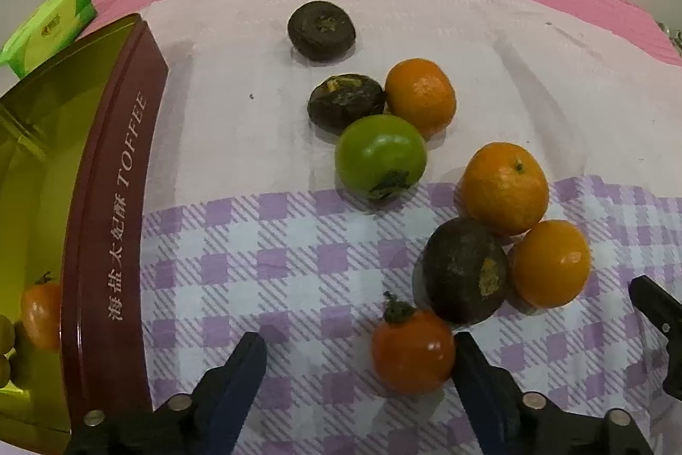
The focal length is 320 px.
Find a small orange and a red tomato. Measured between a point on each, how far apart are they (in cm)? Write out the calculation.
Small orange: at (417, 88), depth: about 12.4 cm
Red tomato: at (414, 342), depth: about 9.8 cm
Offset in the image plane: about 9.9 cm
Depth offset = 12.4 - 9.8 = 2.6 cm
Total distance = sqrt(offset in the image plane^2 + depth offset^2) = sqrt(9.9^2 + 2.6^2) = 10.2 cm
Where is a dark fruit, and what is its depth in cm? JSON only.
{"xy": [321, 31], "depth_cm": 14.8}
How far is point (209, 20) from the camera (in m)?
0.179
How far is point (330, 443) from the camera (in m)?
0.110
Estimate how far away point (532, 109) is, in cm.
16.1
